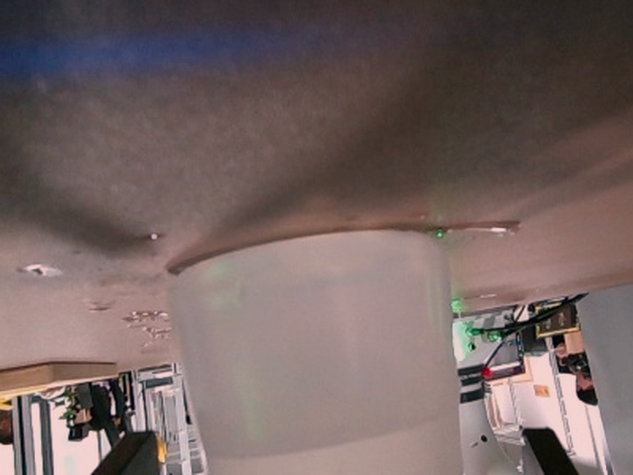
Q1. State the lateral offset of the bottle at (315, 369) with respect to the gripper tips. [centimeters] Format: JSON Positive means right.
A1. {"right_cm": -0.2}

